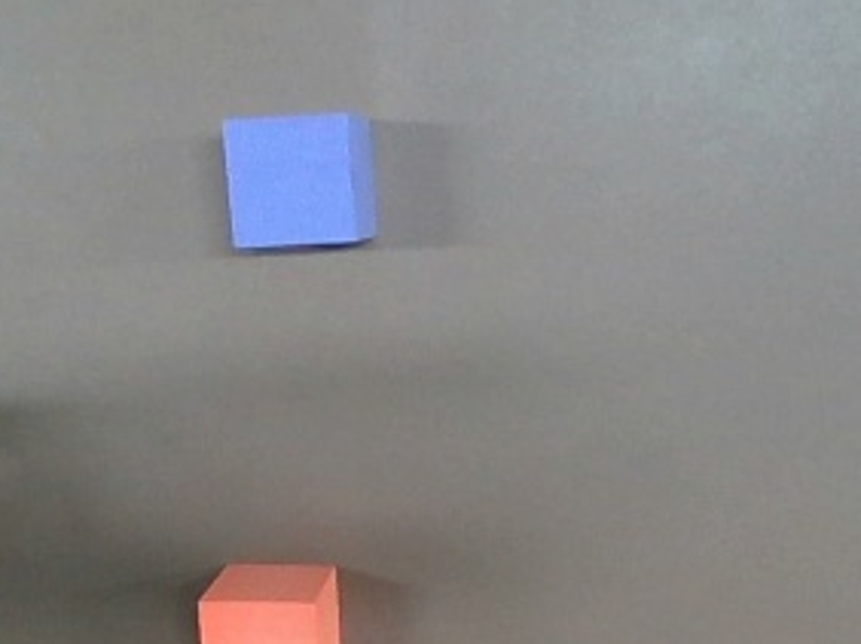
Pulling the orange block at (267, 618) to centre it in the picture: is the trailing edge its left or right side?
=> Left.
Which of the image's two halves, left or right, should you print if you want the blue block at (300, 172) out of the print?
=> Right.
